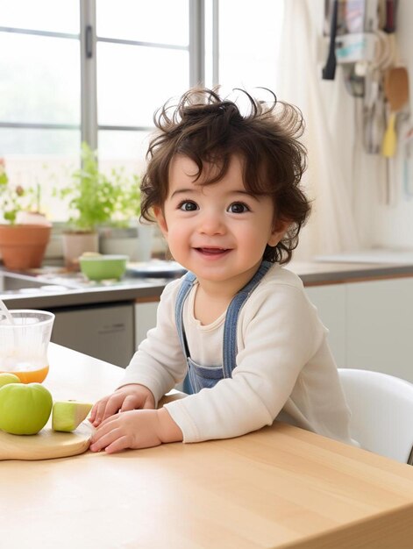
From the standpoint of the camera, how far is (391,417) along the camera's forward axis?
1.31 metres

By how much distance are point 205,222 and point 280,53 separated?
243 cm

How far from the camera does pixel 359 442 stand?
1363mm

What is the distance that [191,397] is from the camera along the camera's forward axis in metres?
1.04

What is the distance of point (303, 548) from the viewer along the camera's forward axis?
0.70 metres

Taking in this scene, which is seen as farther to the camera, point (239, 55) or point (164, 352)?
point (239, 55)

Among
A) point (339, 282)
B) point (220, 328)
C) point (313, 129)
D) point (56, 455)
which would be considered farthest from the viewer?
point (313, 129)

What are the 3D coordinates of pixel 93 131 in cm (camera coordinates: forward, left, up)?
(322, 43, 54)

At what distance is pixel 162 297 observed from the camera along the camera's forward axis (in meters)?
1.30

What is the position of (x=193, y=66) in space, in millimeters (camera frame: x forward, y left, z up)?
(3457, 53, 843)

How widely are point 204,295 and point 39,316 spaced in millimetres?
276

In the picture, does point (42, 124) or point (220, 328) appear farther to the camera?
point (42, 124)

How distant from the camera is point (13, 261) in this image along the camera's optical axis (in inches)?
116

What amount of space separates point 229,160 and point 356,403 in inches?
19.7

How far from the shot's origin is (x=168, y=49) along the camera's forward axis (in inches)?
133

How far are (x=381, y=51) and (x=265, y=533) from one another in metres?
3.08

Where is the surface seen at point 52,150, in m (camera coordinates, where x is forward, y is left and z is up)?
(3.18, 0.57, 0.46)

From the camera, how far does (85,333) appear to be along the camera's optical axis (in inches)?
90.4

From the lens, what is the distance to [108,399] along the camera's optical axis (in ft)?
3.62

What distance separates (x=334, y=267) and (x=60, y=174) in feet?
3.52

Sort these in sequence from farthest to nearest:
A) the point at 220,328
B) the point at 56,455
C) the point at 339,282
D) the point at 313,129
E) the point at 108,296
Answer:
the point at 313,129 > the point at 339,282 > the point at 108,296 > the point at 220,328 > the point at 56,455

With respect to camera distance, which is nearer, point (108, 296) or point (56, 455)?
point (56, 455)
